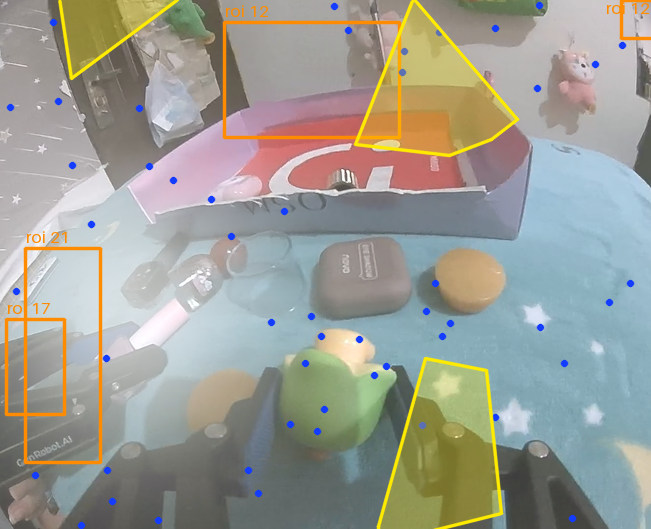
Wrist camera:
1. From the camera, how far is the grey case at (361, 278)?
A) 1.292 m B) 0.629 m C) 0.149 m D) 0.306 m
C)
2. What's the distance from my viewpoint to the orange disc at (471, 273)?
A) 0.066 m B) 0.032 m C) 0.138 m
C)
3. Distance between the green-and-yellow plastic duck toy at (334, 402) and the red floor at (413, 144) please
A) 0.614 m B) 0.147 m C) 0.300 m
C)
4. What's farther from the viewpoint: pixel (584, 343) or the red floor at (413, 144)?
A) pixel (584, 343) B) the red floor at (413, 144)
B)
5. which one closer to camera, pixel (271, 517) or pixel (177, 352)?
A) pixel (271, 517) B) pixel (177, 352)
A)
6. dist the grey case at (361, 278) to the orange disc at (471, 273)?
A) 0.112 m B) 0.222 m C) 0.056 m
C)
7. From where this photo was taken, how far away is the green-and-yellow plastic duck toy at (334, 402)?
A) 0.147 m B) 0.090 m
B)
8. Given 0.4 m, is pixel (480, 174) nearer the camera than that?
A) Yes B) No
A)
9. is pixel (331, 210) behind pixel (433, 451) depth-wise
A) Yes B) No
A)
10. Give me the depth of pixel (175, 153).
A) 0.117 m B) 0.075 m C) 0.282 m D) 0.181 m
C)
